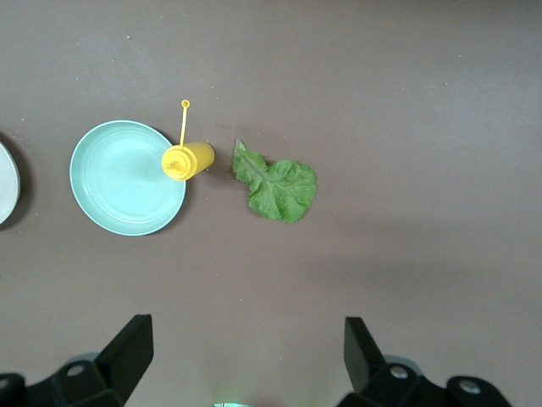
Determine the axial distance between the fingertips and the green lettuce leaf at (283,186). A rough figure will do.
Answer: 42 cm
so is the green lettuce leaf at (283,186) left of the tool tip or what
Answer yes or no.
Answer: No
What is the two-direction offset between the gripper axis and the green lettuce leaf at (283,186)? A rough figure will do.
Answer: Right: 3 cm, then up: 4 cm
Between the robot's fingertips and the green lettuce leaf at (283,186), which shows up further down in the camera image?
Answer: The robot's fingertips
